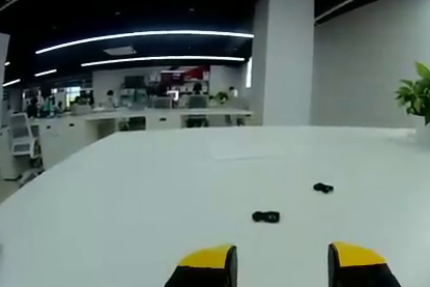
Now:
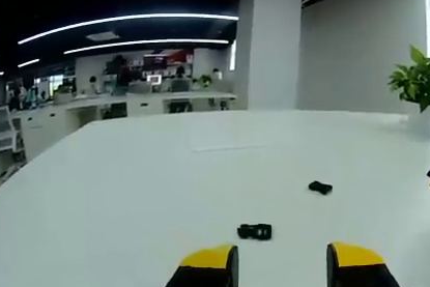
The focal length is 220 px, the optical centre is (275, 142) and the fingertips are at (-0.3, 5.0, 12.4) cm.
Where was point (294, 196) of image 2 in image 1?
[301, 198]
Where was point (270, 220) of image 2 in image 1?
[279, 210]
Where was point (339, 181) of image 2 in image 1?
[342, 188]
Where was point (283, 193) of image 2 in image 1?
[291, 195]
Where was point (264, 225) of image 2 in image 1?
[273, 212]
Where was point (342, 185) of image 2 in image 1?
[346, 192]
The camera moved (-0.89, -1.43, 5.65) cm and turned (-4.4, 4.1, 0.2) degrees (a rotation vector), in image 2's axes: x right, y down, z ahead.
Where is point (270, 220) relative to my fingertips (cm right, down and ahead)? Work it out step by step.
Same point in image 1: (279, 210)
Lens distortion: small
With the camera's turn undone = (279, 210) rotated by (4.4, -4.1, -0.2) degrees = (264, 192)
Shift in y = 192 - 220 = -28 px
Pixels from centre = 192 - 142 = 50 px
Depth = (focal length * move down - pixels from centre * move ahead) / shift = (220 * (-1.43) - 50 * 5.65) / (-28) = (-314.6 - 282.5) / (-28) = -597.1 / (-28) = 21.3 cm
Right of the camera ~ -0.4 cm
Down from the camera ~ 7.9 cm
Offset = (right, down, depth) - fingertips = (-0.4, 7.9, 21.3) - (-0.3, 5.0, 12.4) = (-0.1, 2.9, 8.9) cm
Would the fingertips close on that exact spot? no
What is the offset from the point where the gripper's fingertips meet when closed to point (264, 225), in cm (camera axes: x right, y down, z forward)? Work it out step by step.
Same point in image 1: (273, 212)
Lens distortion: small
With the camera's turn undone = (273, 212) rotated by (4.4, -4.1, -0.2) degrees = (258, 194)
Shift in y = 194 - 225 = -31 px
Pixels from centre = 194 - 142 = 52 px
Depth = (focal length * move down - pixels from centre * move ahead) / shift = (220 * (-1.43) - 52 * 5.65) / (-31) = (-314.6 - 293.8) / (-31) = -608.4 / (-31) = 19.6 cm
Right of the camera ~ -1.0 cm
Down from the camera ~ 7.8 cm
Offset = (right, down, depth) - fingertips = (-1.0, 7.8, 19.6) - (-0.3, 5.0, 12.4) = (-0.7, 2.8, 7.2) cm
Would the fingertips close on that exact spot? no
